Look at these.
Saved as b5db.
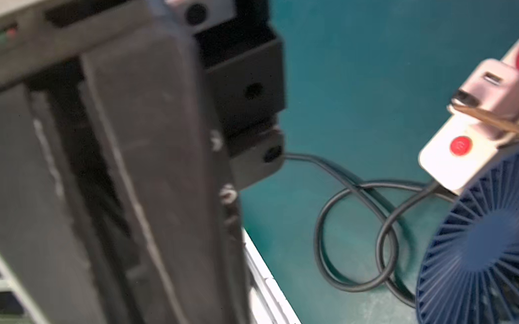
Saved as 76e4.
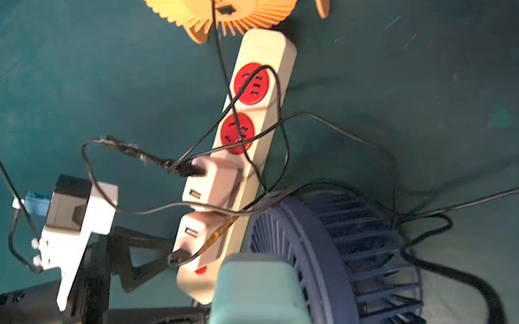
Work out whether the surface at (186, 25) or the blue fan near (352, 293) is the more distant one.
the surface at (186, 25)

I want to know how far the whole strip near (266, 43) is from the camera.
31.7cm

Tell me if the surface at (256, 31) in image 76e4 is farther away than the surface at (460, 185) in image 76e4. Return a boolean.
true

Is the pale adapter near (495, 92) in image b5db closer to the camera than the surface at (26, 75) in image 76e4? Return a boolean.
true

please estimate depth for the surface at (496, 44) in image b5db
31.3cm

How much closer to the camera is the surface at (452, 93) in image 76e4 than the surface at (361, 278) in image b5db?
7.5cm

